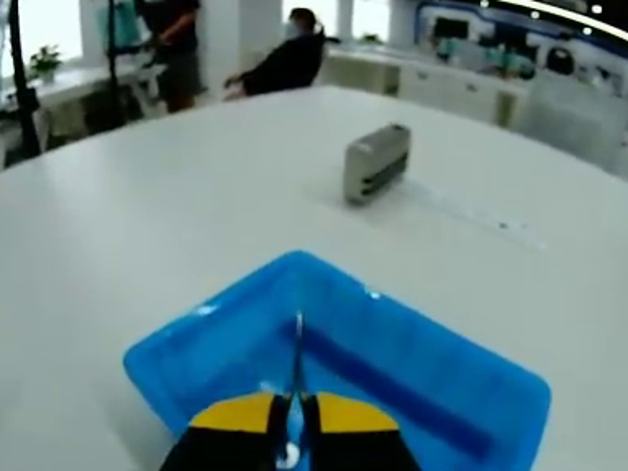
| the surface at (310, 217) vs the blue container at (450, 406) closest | the blue container at (450, 406) |
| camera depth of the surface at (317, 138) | 57.1 cm |
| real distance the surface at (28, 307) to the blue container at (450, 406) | 30.7 cm |
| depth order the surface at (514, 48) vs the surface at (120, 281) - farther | the surface at (514, 48) |
